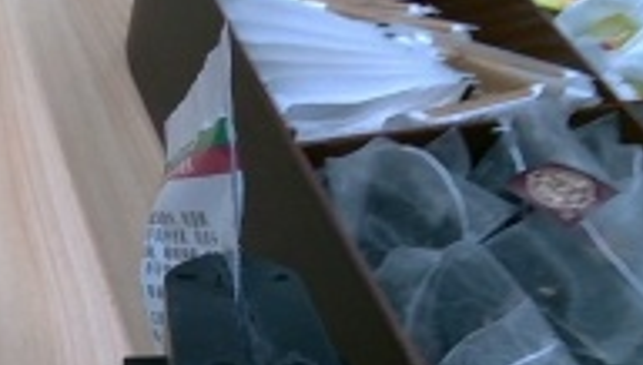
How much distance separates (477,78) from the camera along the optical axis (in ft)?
0.78

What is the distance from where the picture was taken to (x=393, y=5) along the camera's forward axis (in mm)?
274

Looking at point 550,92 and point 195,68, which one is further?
point 550,92

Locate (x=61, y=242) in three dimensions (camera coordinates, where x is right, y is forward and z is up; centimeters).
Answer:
(-7.6, 20.4, -1.7)

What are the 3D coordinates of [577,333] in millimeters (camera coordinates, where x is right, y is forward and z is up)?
(56, 176, -35)

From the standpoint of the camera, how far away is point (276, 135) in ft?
0.58

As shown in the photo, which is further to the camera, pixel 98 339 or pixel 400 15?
pixel 400 15

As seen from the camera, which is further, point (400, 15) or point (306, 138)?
point (400, 15)

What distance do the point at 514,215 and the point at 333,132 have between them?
5.1cm

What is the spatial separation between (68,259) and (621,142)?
17.4 centimetres

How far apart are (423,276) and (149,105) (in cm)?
12.3

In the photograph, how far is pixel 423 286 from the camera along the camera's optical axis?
6.66 inches

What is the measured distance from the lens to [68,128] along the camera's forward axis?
233 mm

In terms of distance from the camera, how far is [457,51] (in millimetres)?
239

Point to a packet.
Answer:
(195, 209)

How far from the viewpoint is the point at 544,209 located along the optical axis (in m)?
0.20

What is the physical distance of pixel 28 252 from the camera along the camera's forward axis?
0.650 feet

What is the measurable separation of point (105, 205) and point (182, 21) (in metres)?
0.06
